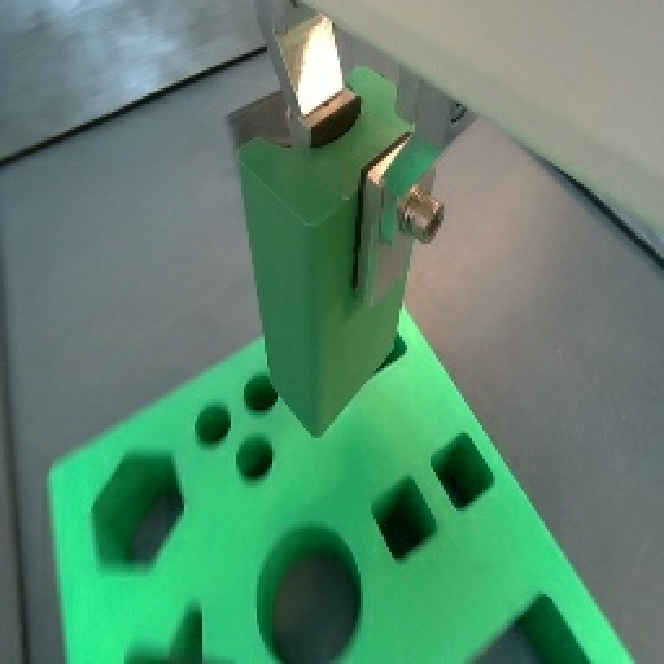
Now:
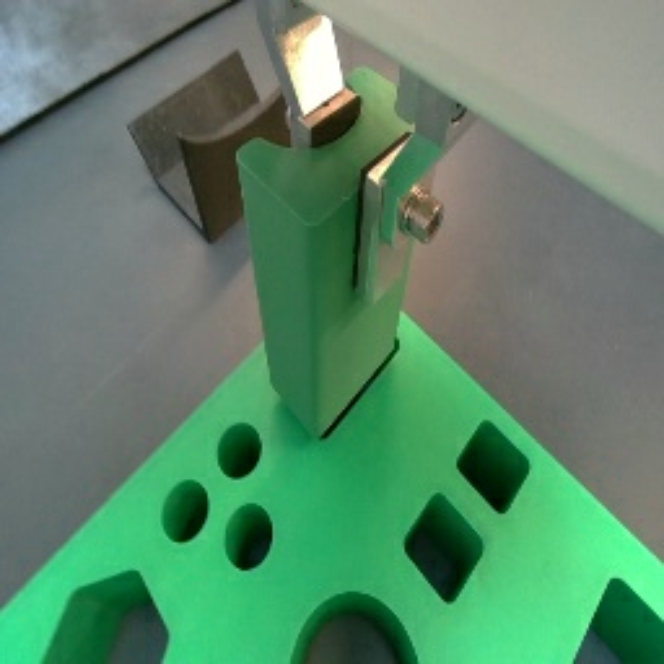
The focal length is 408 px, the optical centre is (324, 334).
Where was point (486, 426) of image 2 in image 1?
[465, 438]
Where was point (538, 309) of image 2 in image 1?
[553, 360]
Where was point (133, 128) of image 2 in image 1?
[231, 118]
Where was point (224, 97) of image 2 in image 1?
hidden
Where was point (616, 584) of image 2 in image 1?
[545, 601]
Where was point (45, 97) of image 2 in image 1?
[168, 78]
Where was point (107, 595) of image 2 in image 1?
[148, 469]
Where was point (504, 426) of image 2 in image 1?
[479, 442]
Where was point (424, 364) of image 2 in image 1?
[422, 371]
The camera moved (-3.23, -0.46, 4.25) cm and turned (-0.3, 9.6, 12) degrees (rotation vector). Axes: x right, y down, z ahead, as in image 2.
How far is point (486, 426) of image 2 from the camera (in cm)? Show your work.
Match in image 1: (465, 438)
Lens distortion: small, but non-square pixels can throw off triangulation
Depth ≈ 20.2 cm
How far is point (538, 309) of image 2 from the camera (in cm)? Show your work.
Match in image 1: (553, 360)
Lens distortion: small
With the camera's turn undone = (553, 360) rotated by (0.3, -9.6, -12) degrees = (471, 318)
Shift in x = 471 − 538 = -67 px
Pixels from centre = 471 − 324 = 147 px
Depth = (focal length × move right − pixels from centre × move ahead) / shift = (408 × (-3.23) − 147 × 4.25) / (-67) = (-1317.84 − 624.75) / (-67) = -1942.59 / (-67) = 29.0 cm
